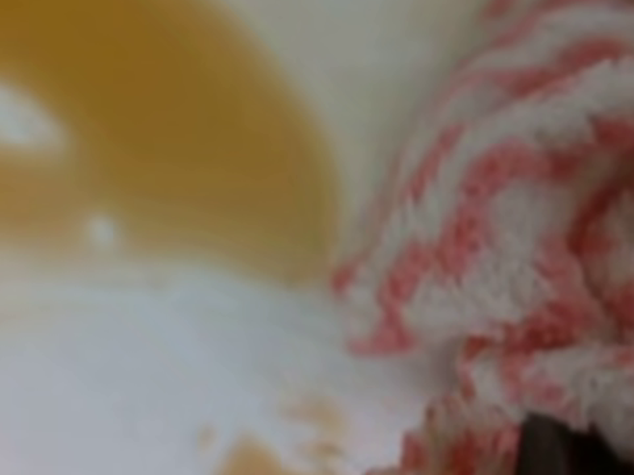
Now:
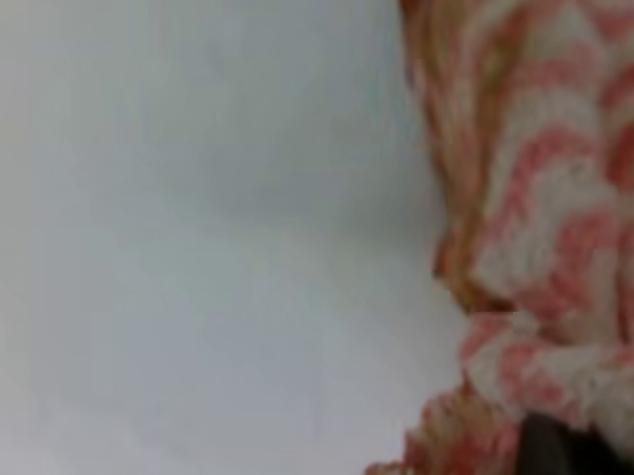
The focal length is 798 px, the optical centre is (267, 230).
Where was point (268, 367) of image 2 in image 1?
out of view
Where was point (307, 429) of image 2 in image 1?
out of view
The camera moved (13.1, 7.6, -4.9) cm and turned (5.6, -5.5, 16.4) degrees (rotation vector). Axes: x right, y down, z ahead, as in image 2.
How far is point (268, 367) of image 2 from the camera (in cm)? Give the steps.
Same point in image 1: out of view, so can't triangulate
Estimated depth ≈ 22.1 cm
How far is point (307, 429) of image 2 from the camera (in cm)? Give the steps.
Same point in image 1: out of view, so can't triangulate
Estimated depth ≈ 22.1 cm
